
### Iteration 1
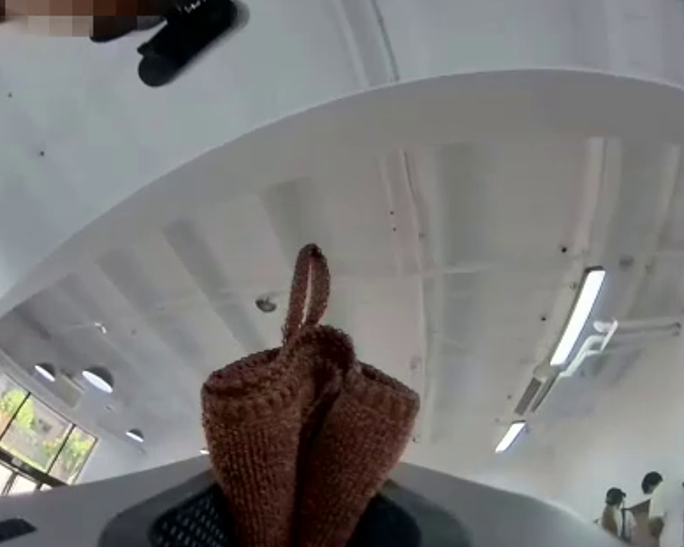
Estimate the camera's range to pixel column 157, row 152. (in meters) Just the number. 2.23
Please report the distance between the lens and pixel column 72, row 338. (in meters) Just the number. 4.26
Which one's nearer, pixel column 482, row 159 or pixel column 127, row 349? pixel column 482, row 159

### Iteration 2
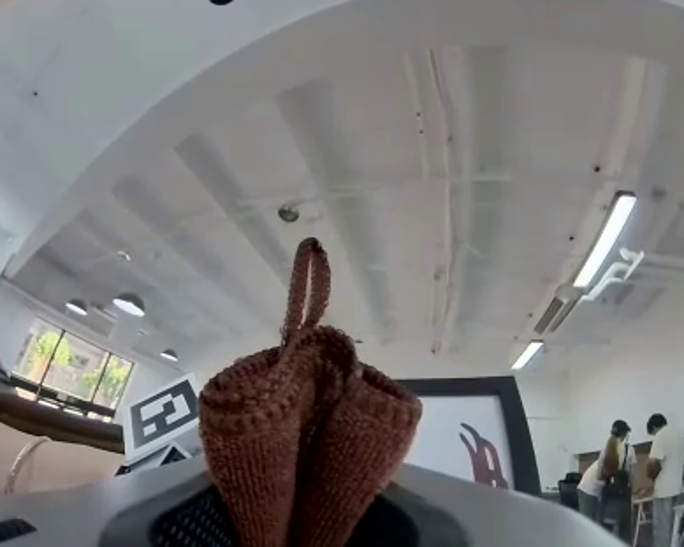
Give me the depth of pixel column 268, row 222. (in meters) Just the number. 3.64
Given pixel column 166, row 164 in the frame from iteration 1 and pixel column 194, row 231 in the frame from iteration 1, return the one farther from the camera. pixel column 194, row 231 in the frame from iteration 1
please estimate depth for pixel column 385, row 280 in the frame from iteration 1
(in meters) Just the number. 2.98
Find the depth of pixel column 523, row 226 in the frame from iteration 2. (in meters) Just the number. 2.95
